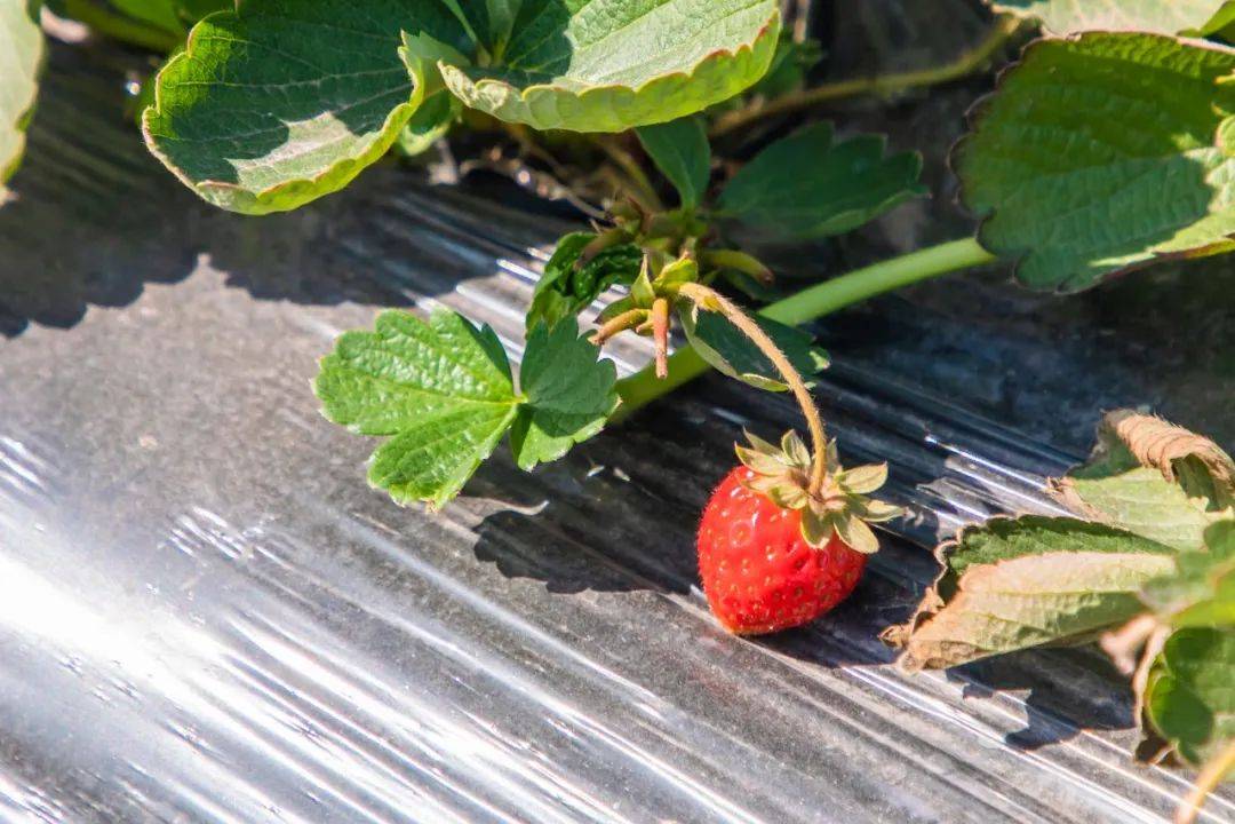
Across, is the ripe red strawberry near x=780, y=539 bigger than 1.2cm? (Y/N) Y
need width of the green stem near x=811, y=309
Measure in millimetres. About 6mm, judging by the image.
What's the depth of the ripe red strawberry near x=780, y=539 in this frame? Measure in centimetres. 32.7cm, roughly.
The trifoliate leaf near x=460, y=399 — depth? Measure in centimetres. Roughly 35.0cm.
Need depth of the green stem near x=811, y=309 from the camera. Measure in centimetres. It's roughly 38.0cm from the lens.
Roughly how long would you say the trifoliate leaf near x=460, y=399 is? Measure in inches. It's 2.1in long.
